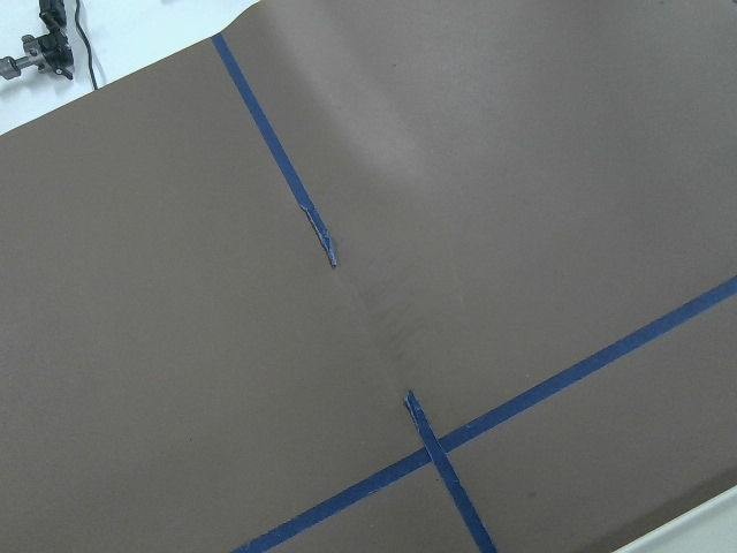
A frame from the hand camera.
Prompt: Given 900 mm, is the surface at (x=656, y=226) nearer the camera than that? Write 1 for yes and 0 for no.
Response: 1

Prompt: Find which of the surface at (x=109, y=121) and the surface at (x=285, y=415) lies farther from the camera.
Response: the surface at (x=109, y=121)

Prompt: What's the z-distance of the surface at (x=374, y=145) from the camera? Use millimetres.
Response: 427 mm

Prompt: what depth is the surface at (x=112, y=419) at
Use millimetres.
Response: 374 mm

